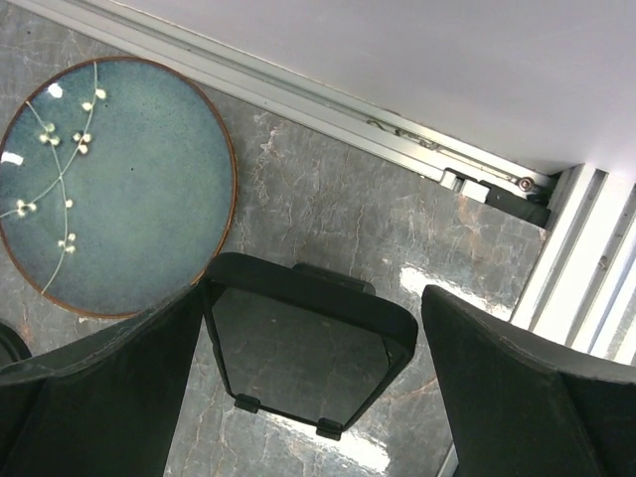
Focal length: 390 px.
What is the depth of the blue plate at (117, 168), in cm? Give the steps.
Real span ≈ 21.0 cm
Edges: (118, 58), (118, 315)
Apparent span = 315 - 58 = 257 px
Distance from the camera = focal length × real span / apparent span = 390 × 21.0 / 257 = 31.9 cm
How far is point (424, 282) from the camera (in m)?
0.31
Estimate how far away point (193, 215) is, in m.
0.32
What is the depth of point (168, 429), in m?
0.12
